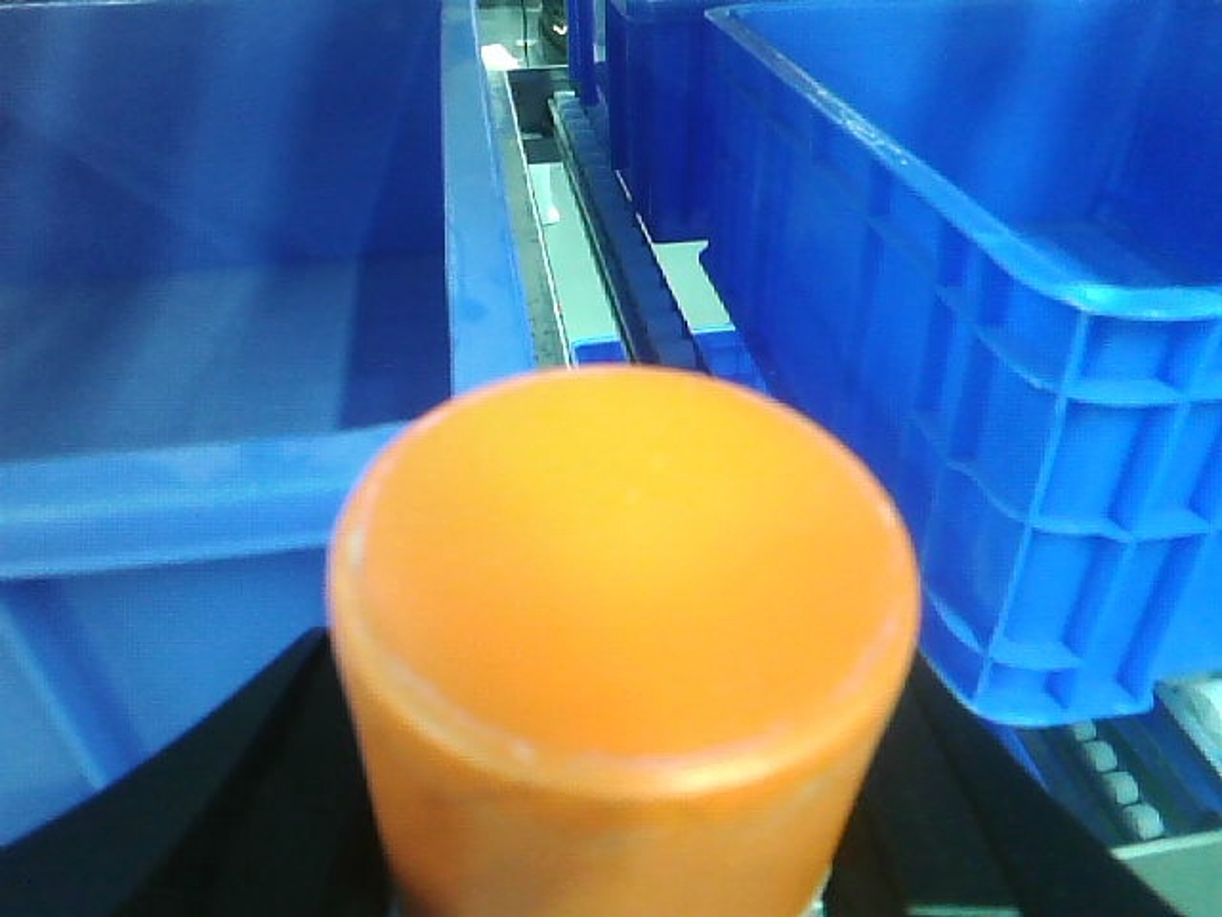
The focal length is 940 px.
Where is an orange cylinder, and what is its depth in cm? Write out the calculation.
Position in the image: (621, 614)
Endpoints: (333, 640), (915, 640)
Span in pixels = 915 - 333 = 582 px
True span ~ 4.5 cm
Distance from the camera = focal length * true span / span in pixels = 940 * 4.5 / 582 = 7.3 cm
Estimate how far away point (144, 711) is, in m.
0.210
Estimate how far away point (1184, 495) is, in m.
0.277
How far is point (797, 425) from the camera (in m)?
0.089
